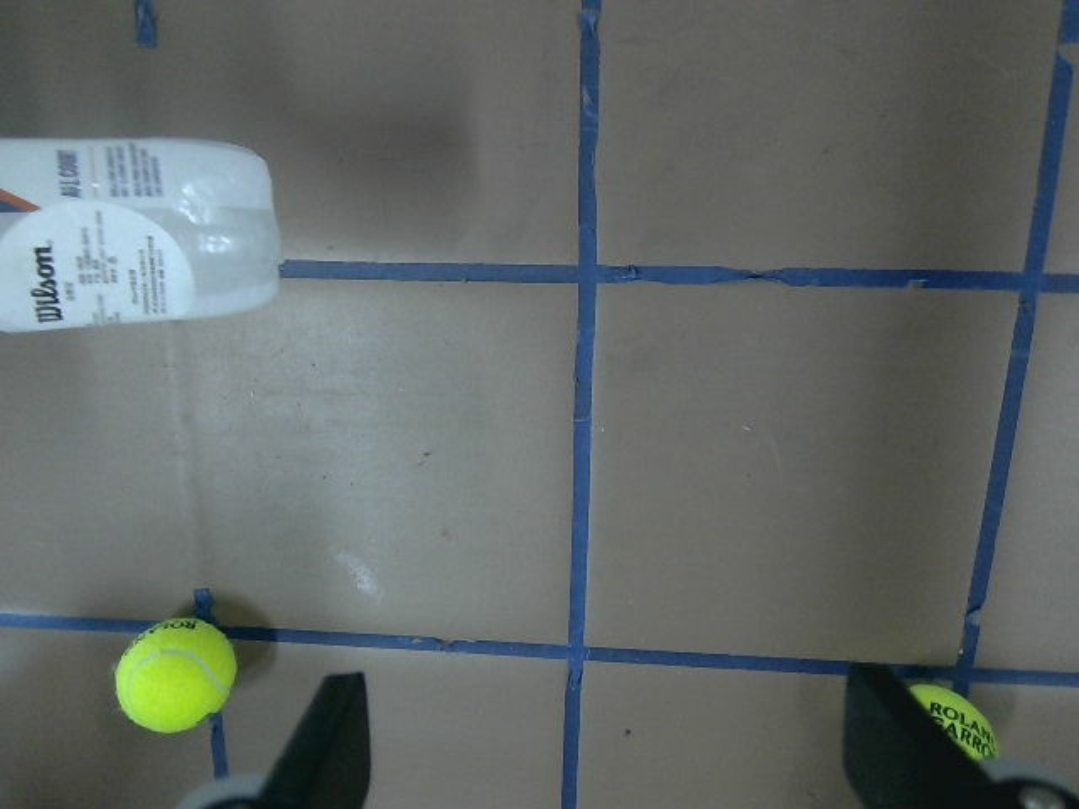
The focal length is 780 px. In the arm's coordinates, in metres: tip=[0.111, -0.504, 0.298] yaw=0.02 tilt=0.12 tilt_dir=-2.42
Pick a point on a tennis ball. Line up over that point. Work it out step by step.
Tennis ball: at (177, 669)
Where the gripper would land: (611, 406)
Offset right in the image ≈ -0.257 m
Offset up in the image ≈ -0.150 m
Image right, in the arm's axes = (cos(yaw), sin(yaw)) = (cos(0.02), sin(0.02)) = (1.000, 0.020)
Image up, in the arm's axes = (-sin(yaw), cos(yaw)) = (-0.020, 1.000)
Move = offset right · image right + offset up · image up = -0.257 · (1.000, 0.020) + (-0.150) · (-0.020, 1.000) = (-0.254, -0.155) m
New position = tip + move = (0.111, -0.504) + (-0.254, -0.155) = (-0.143, -0.659) m
Length of the move = √((-0.254)² + (-0.155)²) = 0.298 m
Lined up to begin with (within 0.02 m)? 0.298 ≥ 0.02, so no
